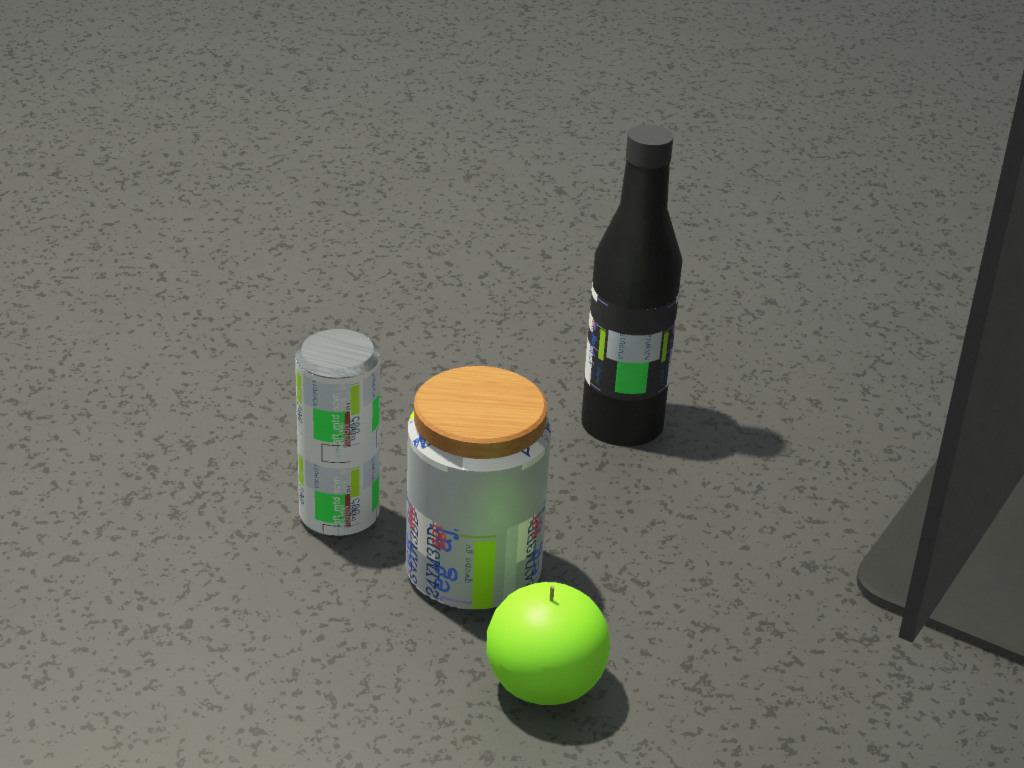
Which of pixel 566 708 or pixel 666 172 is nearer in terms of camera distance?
pixel 566 708

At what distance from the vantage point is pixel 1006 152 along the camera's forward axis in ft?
2.620

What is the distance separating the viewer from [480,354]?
1.390 meters

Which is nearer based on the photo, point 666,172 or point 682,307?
point 666,172

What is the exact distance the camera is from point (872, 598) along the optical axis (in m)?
1.170

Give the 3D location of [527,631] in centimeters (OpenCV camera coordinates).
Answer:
(0.9, 14.2, 104.6)

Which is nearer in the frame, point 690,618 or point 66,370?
point 690,618

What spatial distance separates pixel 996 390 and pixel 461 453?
0.318 meters

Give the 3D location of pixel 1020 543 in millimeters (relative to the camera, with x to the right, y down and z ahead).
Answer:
(338, 106, 1214)

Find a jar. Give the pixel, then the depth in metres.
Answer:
(476, 486), 1.087 metres

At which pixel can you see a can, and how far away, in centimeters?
(338,431), 114.9 centimeters

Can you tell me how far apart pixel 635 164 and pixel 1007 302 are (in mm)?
373

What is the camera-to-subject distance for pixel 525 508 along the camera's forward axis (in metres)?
1.111

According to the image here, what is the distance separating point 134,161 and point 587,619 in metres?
0.756

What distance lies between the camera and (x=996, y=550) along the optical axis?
120.7cm

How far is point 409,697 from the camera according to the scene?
108.3 cm

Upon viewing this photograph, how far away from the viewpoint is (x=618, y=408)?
1283 mm

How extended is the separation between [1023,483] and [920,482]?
0.072 metres

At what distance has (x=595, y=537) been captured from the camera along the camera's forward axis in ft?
3.985
